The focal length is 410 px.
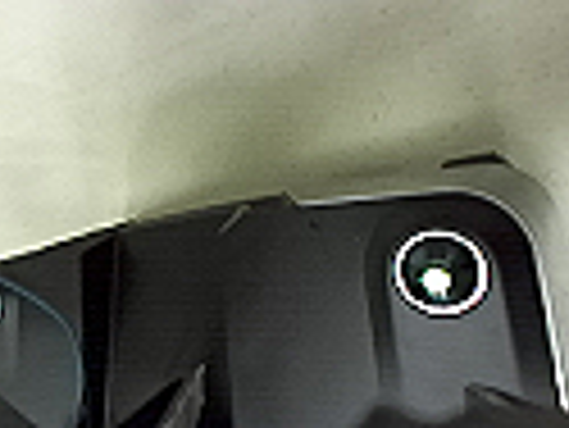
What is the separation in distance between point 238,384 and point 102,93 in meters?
0.667

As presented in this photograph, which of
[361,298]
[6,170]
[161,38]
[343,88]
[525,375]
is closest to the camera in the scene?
[525,375]

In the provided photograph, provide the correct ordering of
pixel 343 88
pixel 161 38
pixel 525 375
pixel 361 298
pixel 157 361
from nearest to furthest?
pixel 525 375 → pixel 361 298 → pixel 157 361 → pixel 343 88 → pixel 161 38

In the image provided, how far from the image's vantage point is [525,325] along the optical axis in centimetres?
24.0

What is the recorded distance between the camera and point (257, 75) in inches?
24.83

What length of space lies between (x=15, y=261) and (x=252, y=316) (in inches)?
13.84

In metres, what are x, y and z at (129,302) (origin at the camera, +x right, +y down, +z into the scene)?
(-0.172, 0.099, 0.450)

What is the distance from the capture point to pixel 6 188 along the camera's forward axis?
0.946 m

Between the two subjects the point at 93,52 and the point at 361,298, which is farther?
the point at 93,52

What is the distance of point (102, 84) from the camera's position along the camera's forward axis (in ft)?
2.557

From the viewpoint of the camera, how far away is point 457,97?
1.662ft

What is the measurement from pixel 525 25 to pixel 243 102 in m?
0.378

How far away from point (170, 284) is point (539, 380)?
0.325m

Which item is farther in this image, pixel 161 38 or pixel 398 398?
pixel 161 38

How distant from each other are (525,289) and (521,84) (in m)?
0.328

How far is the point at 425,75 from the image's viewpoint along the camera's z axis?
0.524 meters

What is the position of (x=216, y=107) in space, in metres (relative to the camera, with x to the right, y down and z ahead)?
(-0.112, -0.175, 0.667)

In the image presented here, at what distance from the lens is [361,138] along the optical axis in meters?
0.563

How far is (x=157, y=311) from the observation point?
0.429 m

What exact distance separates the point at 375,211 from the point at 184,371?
0.252 metres

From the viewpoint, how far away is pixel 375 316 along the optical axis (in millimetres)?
278

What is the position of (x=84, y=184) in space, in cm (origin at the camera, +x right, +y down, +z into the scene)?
(-40.9, -6.1, 82.3)

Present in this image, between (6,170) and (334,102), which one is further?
(6,170)
